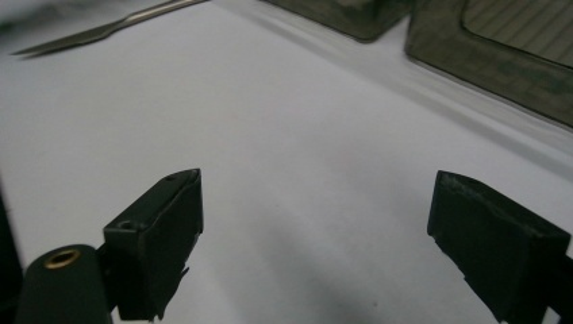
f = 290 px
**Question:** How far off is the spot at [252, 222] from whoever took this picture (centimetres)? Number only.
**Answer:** 15.5

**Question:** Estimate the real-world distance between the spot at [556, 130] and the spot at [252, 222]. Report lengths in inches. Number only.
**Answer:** 6.7

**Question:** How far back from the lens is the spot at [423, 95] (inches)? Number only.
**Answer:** 7.3

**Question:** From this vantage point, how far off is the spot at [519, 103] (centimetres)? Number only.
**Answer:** 16.6

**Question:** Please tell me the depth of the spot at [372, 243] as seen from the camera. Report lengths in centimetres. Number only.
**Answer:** 13.8

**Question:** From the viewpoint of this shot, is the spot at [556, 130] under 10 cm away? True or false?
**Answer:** false

